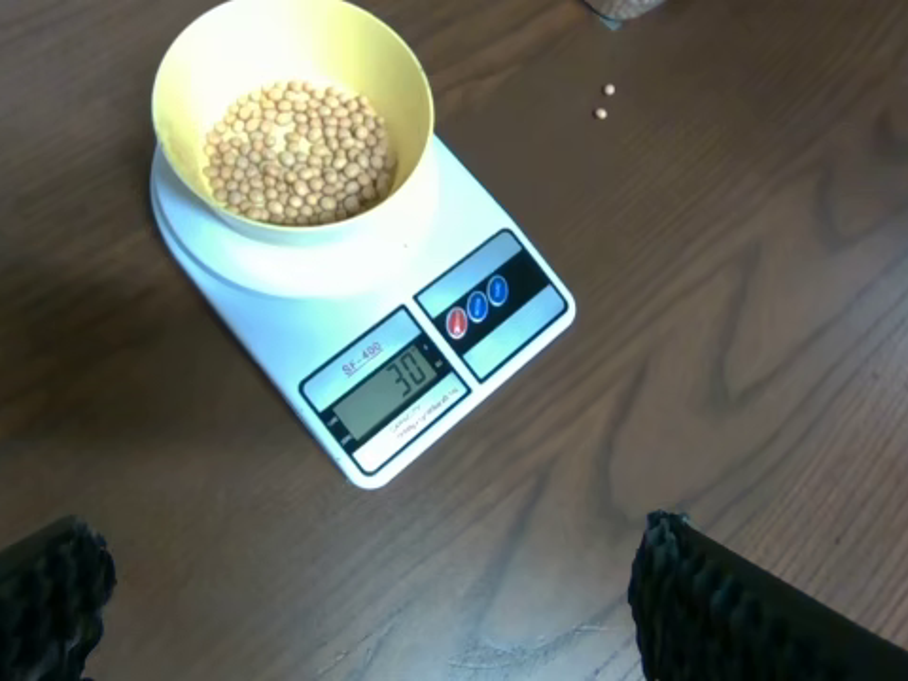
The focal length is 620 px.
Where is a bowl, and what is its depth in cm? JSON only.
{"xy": [292, 131], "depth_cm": 29.6}
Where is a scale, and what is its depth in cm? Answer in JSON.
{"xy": [392, 324], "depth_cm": 30.2}
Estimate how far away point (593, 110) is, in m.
0.383
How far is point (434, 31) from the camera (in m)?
0.386
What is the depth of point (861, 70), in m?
0.424
